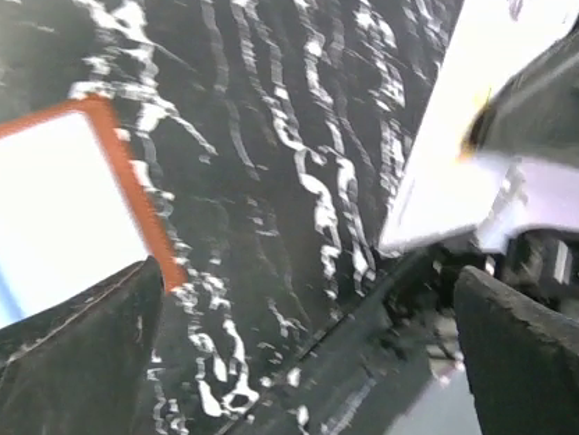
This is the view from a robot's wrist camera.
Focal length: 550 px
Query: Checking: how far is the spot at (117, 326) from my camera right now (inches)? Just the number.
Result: 5
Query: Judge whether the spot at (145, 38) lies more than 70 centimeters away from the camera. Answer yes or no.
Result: no
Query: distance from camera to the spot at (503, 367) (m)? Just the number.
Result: 0.11
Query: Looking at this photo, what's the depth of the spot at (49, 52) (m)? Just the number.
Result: 0.26
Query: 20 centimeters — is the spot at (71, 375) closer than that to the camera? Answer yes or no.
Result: yes
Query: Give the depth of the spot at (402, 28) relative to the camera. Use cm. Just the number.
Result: 52
